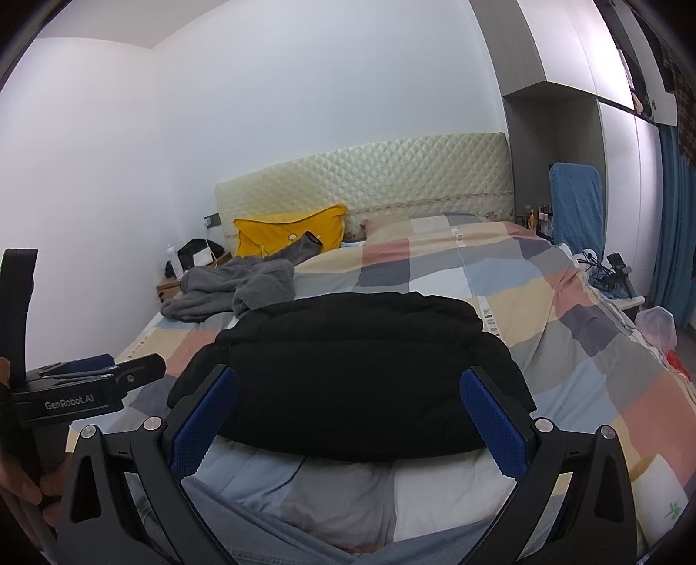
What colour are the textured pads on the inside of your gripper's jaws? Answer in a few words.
Dark blue.
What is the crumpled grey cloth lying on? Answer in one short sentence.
The crumpled grey cloth is lying on the bed.
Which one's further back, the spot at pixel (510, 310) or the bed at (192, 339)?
the bed at (192, 339)
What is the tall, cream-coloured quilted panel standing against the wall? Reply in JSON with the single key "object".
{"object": "headboard"}
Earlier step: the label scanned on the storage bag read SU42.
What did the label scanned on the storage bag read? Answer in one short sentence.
The storage bag's label read SU42.
